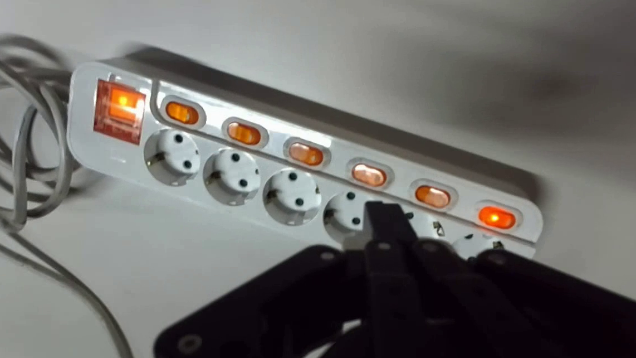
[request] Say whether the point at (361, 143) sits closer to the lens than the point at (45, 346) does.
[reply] Yep.
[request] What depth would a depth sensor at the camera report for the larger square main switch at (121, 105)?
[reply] About 263mm.
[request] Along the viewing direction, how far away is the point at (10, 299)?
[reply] About 381mm.
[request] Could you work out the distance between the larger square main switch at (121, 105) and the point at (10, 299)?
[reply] About 258mm.
